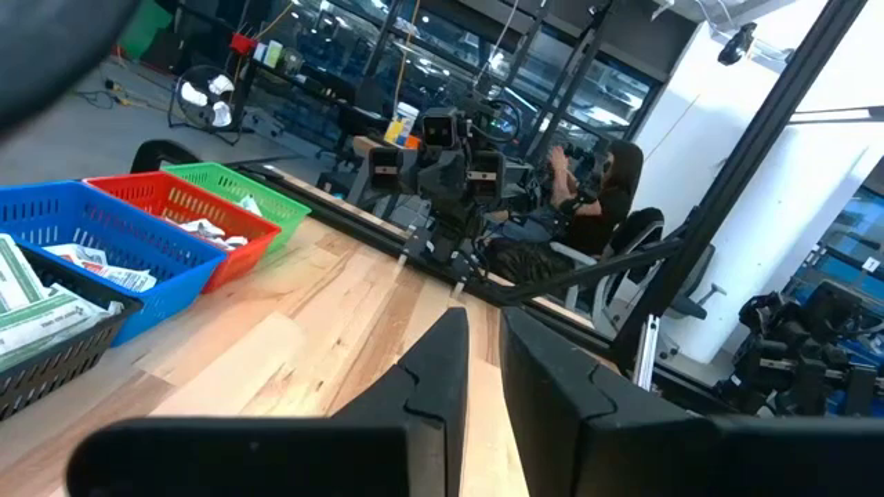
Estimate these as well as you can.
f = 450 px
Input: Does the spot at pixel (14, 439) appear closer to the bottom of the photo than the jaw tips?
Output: yes
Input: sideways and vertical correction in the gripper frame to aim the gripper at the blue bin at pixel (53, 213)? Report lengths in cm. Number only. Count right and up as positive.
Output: (-34, -4)
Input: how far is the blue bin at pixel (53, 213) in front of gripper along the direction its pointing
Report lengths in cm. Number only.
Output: 27
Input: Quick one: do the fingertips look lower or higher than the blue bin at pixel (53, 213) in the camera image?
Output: lower
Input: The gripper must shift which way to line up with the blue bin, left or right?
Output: left
